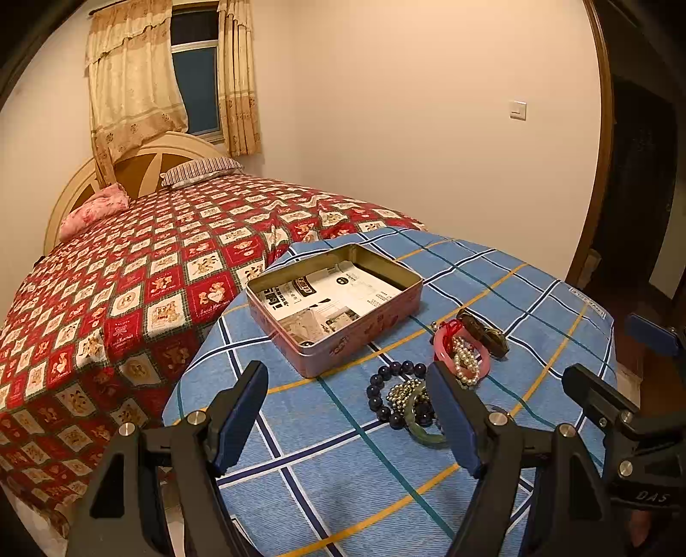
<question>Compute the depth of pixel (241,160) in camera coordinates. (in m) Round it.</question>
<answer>2.0 m</answer>
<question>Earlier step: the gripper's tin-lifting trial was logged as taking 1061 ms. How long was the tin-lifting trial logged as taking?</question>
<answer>1061 ms</answer>
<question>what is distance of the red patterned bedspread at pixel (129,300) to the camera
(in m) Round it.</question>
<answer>0.4 m</answer>
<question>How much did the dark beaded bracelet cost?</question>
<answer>The photo can't show what the bracelet cost, so I can't tell.</answer>
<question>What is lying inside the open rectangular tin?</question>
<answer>A sheet of printed paper is lying inside the tin.</answer>
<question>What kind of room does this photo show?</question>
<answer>It shows a bedroom.</answer>
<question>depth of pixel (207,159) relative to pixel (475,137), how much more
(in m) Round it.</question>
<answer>0.5 m</answer>
